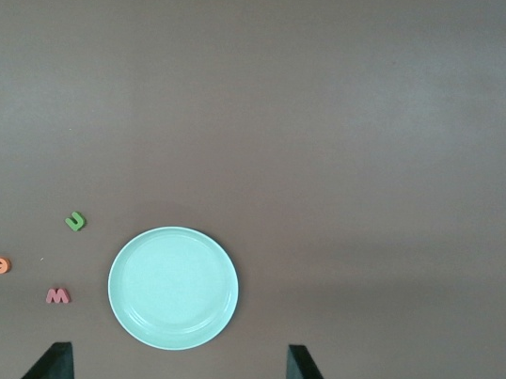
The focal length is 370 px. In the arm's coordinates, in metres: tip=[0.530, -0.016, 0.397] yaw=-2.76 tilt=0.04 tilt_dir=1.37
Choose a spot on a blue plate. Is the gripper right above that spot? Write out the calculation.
Blue plate: at (172, 276)
Going straight down, the gripper lands at: (203, 220)
Offset right in the image ~ -0.050 m
Offset up in the image ~ -0.087 m
Image right, in the arm's axes = (cos(yaw), sin(yaw)) = (cos(-2.76), sin(-2.76)) = (-0.928, -0.372)
Image up, in the arm's axes = (-sin(yaw), cos(yaw)) = (0.372, -0.928)
Move = offset right * image right + offset up * image up = -0.050 * (-0.928, -0.372) + (-0.087) * (0.372, -0.928) = (0.014, 0.099) m
Goal = tip + move = (0.530, -0.016) + (0.014, 0.099) = (0.544, 0.083) m
Length of the move = sqrt(0.014**2 + 0.099**2) = 0.100 m
Lined up (within 0.02 m)? 0.100 >= 0.02, so no
